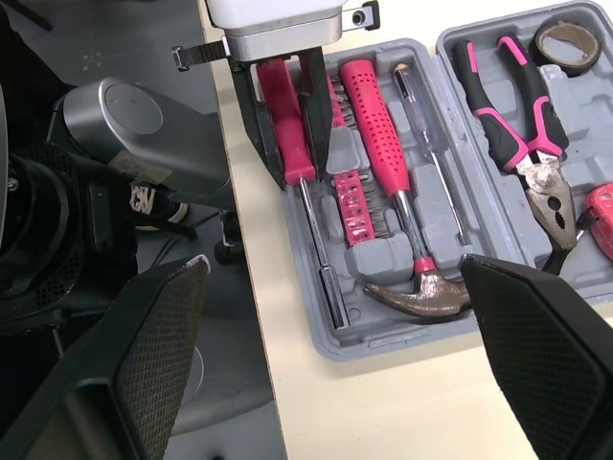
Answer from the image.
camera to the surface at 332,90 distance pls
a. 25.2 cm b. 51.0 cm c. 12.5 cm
a. 25.2 cm
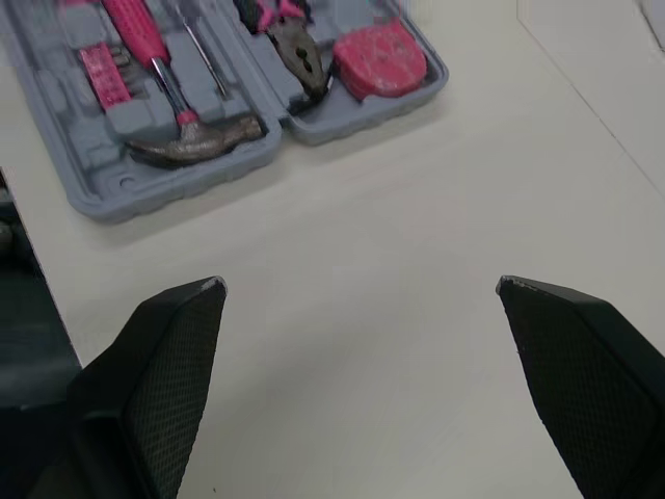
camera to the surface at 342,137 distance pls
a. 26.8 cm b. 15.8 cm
a. 26.8 cm
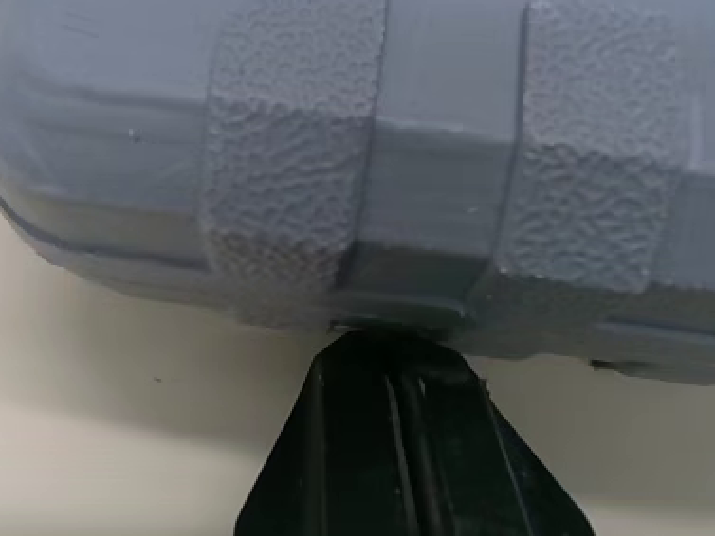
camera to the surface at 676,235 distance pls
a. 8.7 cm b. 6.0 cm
b. 6.0 cm
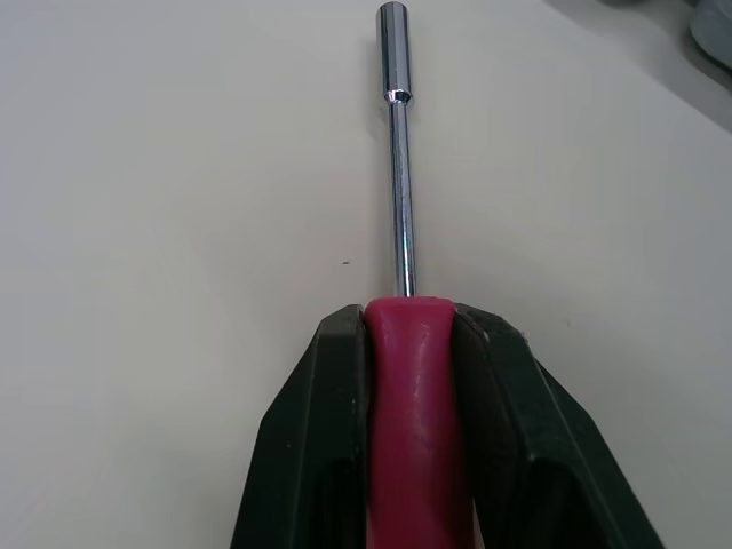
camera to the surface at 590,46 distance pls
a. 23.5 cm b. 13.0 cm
b. 13.0 cm
